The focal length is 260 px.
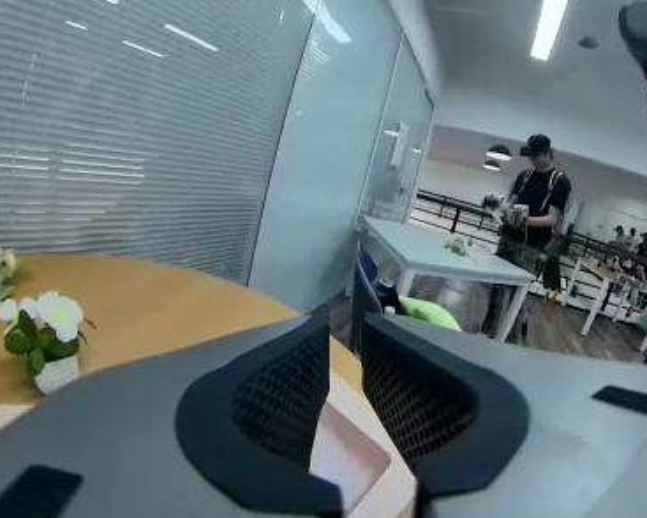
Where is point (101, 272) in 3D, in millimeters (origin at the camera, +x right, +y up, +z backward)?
(-538, -60, -567)

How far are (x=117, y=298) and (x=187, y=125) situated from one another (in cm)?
58.1

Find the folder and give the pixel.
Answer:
(342, 453)

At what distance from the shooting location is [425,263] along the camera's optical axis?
4.395 ft

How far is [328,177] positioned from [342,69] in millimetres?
664

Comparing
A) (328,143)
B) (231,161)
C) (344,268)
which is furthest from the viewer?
(344,268)

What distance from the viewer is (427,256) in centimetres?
146.5

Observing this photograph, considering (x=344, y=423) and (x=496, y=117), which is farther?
(x=496, y=117)

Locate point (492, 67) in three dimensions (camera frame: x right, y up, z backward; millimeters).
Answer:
(2633, 2813, -2911)

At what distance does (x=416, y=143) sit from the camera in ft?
10.176

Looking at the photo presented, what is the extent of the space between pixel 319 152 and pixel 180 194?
32.78 inches

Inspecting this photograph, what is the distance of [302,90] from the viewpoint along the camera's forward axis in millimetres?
1087

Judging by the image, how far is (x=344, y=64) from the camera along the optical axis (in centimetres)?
124.6

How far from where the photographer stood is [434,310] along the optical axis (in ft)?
3.499

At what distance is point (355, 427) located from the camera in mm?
344

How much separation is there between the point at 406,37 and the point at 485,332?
267.0 cm

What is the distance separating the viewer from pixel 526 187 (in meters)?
1.745

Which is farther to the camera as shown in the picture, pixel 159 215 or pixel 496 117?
pixel 496 117
